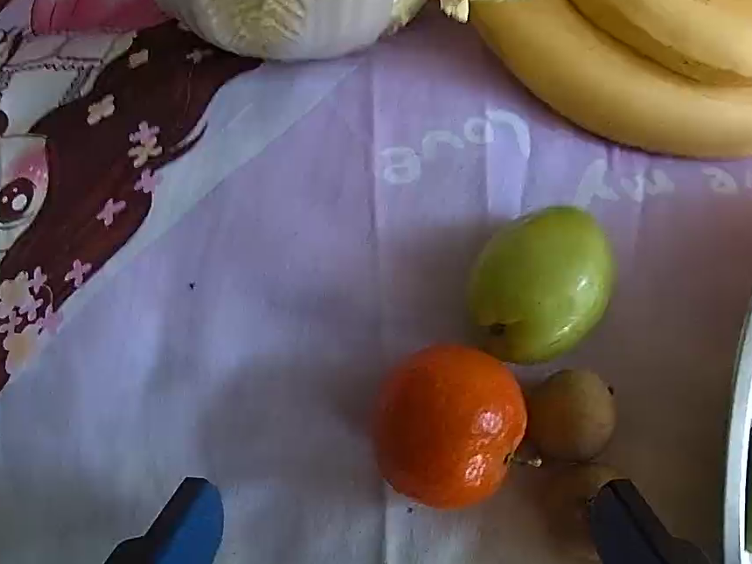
> Does the green jujube come before or after the image centre in a right-to-left scan?
before
> If you crop this photo a little at a time from the bottom edge, which of the green jujube or the orange mandarin at [453, 427] gets cut off first?
the orange mandarin
> If you rotated this photo by 180 degrees, would the orange mandarin at [453, 427] be the lower of the two, compared with the green jujube?
no
> If the image were flipped top to bottom before planning, on which side, left or right, would the green jujube appear?
right
